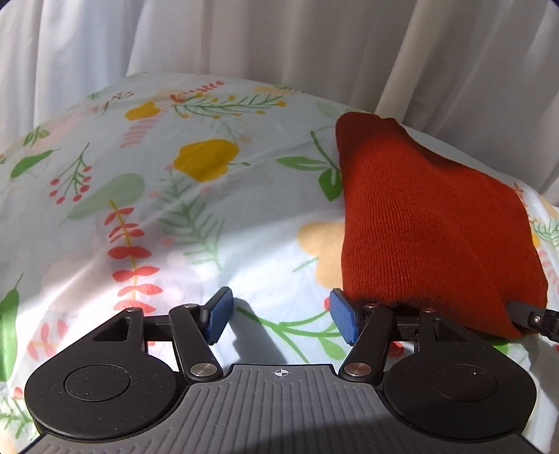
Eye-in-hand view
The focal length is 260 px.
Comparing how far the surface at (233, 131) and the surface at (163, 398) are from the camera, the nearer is the surface at (163, 398).
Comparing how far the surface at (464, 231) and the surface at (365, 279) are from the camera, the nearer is the surface at (365, 279).
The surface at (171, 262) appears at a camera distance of 182mm.
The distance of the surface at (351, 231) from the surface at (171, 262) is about 130mm.
